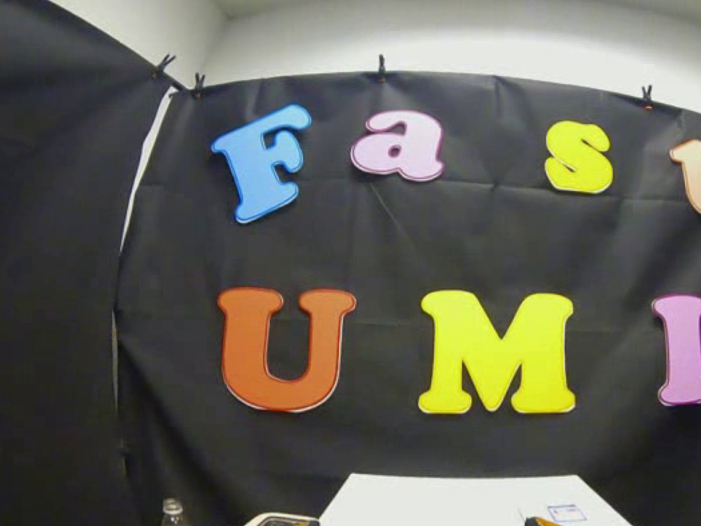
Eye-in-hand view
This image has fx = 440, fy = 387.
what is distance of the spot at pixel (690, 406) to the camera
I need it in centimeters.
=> 68 centimeters.
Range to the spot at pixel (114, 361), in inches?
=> 33 inches.
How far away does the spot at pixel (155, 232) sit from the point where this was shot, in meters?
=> 0.95 meters.
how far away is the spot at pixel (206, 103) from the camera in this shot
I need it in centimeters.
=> 114 centimeters.
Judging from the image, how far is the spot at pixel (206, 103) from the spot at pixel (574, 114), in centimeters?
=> 103 centimeters.
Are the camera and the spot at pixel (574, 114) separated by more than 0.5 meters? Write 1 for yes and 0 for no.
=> 1
